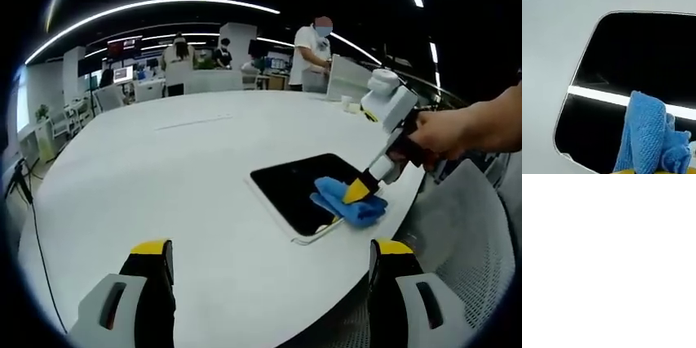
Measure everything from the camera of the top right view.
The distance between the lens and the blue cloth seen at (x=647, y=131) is 4.0in.
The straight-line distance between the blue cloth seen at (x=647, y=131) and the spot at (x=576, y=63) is 4.9in.
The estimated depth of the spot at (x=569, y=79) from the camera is 7.7in.
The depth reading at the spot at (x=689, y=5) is 6.4in.
